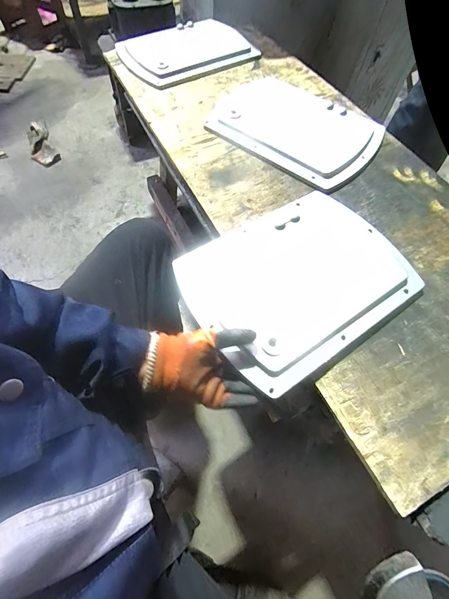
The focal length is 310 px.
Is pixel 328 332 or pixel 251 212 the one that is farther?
pixel 251 212

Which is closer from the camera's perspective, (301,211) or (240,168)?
(301,211)

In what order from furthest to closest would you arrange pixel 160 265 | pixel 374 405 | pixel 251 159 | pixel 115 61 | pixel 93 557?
pixel 115 61, pixel 251 159, pixel 160 265, pixel 374 405, pixel 93 557

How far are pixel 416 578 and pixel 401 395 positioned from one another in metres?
0.206

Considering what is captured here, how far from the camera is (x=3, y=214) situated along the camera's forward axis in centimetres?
117.5

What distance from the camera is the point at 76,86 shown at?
60.39 inches

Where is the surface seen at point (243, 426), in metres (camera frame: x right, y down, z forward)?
(0.051, 0.344, 0.850)

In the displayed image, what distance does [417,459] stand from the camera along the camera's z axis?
0.412 metres

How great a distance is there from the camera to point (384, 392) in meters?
0.450

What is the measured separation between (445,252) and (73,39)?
6.220 feet

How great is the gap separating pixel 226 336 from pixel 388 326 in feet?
0.897

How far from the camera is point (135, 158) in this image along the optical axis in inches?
51.67

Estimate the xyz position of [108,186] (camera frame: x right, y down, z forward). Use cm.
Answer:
(-45.8, -44.3, 122.9)

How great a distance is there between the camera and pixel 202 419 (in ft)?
2.744

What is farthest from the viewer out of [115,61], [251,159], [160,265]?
[115,61]

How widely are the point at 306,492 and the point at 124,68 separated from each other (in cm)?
119.2

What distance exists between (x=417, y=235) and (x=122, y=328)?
55.0 centimetres

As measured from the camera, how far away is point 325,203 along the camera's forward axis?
597 millimetres

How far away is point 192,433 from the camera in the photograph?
2.701 feet

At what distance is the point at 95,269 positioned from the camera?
1.594ft

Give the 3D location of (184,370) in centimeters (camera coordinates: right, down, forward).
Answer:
(-5.0, 8.9, 38.9)

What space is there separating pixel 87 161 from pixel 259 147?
956 mm

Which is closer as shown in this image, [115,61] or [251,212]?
[251,212]
